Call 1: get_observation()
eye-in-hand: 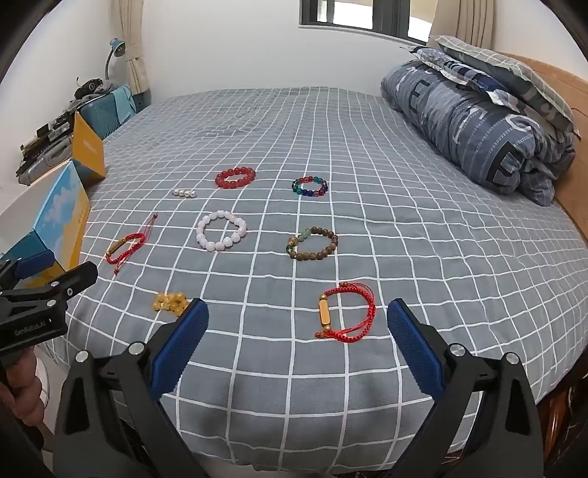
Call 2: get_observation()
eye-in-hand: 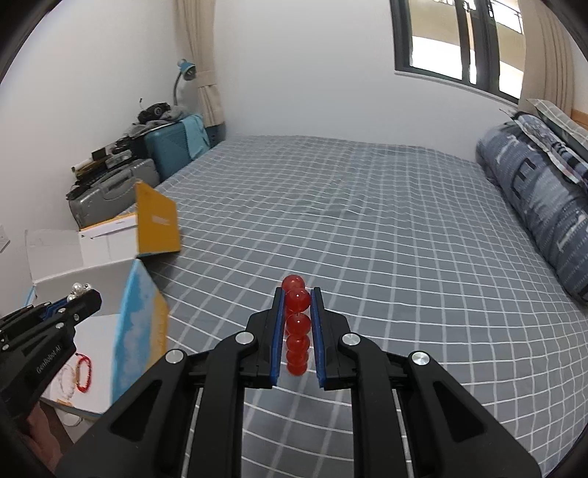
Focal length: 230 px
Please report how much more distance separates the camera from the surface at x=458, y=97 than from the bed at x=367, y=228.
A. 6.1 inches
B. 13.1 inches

A

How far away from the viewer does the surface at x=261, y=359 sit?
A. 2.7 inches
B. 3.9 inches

A

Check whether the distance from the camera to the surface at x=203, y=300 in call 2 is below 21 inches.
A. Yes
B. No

A

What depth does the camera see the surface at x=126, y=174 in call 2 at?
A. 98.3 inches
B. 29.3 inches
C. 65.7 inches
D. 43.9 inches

B

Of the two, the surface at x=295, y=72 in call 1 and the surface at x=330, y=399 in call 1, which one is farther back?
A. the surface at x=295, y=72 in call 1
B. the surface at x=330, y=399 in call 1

A

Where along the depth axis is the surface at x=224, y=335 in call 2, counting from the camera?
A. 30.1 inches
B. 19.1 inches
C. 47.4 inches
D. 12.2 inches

D

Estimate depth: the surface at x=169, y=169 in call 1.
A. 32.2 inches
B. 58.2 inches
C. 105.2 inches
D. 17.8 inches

D

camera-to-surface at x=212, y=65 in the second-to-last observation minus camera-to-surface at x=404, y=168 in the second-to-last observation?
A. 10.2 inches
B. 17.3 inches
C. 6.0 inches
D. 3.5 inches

B

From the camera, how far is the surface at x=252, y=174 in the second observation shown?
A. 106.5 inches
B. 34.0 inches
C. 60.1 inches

B

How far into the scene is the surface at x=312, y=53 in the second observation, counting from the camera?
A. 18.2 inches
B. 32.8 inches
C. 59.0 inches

B

